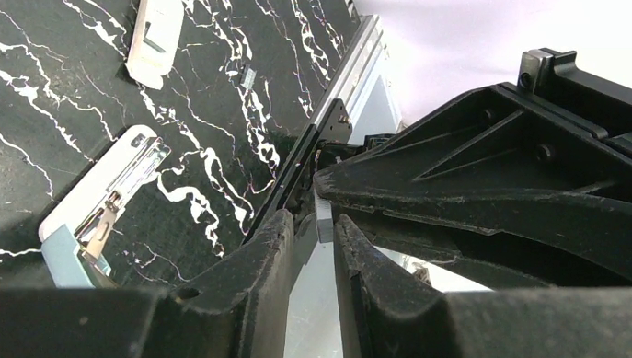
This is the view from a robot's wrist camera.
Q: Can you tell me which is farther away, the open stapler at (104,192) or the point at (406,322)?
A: open stapler at (104,192)
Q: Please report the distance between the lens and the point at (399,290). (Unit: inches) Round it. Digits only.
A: 3
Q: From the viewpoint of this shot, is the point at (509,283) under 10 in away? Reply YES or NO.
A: YES
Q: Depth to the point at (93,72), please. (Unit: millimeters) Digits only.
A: 271
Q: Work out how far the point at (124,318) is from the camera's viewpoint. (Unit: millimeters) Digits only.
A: 32
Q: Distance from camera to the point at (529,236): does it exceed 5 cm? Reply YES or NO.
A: YES
